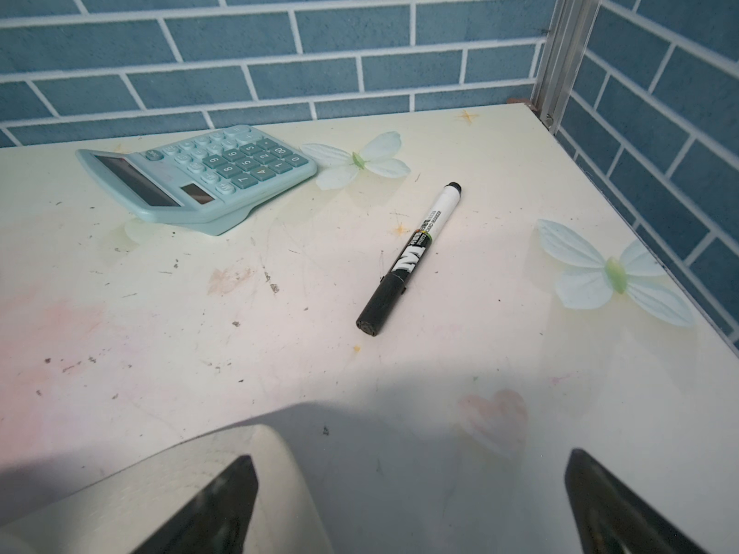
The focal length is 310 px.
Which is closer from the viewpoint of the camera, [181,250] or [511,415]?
[511,415]

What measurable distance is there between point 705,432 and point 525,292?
0.11m

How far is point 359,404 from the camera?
17.1cm

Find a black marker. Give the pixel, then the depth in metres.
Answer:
(409, 259), 0.219 metres

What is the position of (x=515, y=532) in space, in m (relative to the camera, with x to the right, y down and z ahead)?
(0.065, 0.105, 0.128)

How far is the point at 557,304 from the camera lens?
0.20m

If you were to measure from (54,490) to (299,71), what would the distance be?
15.31 inches

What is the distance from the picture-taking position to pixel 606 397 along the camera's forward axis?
15.7cm

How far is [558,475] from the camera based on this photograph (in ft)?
0.45

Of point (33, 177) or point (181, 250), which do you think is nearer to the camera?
point (181, 250)

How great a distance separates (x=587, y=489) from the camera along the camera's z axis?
7.5 centimetres

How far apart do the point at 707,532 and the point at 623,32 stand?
39.8 centimetres

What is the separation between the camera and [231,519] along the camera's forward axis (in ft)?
0.28

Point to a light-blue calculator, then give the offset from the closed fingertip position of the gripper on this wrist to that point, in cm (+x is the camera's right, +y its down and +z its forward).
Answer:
(195, 172), offset (-15.3, -13.4, 18.5)

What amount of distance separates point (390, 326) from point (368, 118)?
267 mm

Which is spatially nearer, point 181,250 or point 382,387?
point 382,387

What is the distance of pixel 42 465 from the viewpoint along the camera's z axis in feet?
0.56

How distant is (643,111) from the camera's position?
281 millimetres

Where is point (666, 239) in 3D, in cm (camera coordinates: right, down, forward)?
(28.1, -3.3, 26.7)
